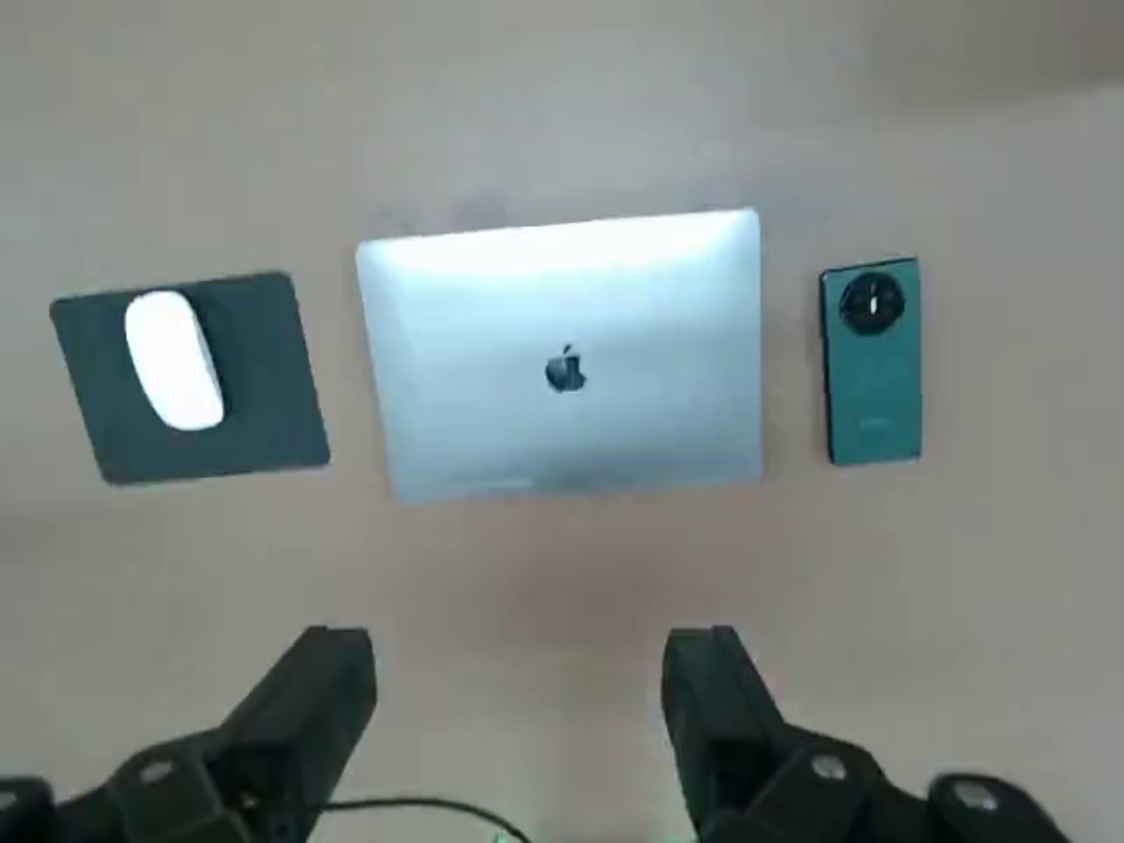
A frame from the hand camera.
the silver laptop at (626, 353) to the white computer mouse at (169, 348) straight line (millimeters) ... 362
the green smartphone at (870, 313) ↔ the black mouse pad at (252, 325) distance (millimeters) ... 487
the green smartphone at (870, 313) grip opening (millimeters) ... 73
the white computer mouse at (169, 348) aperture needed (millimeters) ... 63
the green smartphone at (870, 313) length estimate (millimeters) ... 157
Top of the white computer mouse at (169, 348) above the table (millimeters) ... 21
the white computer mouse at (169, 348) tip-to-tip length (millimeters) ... 115
